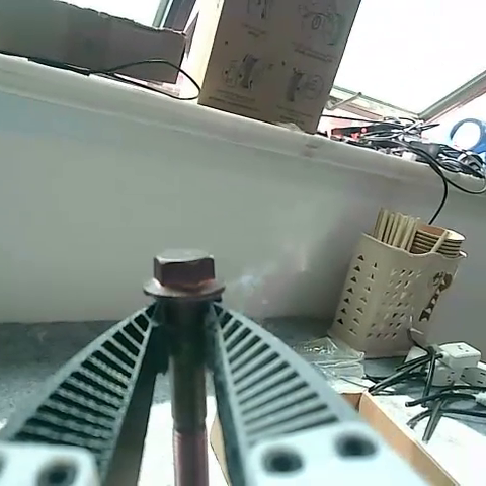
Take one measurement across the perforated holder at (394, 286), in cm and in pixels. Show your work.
Actual size ≈ 15.0 cm
Edge pixels: (377, 357), (410, 253)
Size in pixels = √((410 - 377)² + (357 - 253)²) = 109 px
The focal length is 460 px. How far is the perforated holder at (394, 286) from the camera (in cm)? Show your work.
Depth = focal length × actual size / size in pixels = 460 × 15.0 / 109 = 63.3 cm
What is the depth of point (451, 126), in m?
1.021
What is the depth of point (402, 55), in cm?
139.6
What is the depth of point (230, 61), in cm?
52.6
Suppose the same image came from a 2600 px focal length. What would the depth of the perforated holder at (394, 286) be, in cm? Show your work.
Depth = focal length × actual size / size in pixels = 2600 × 15.0 / 109 = 357.8 cm
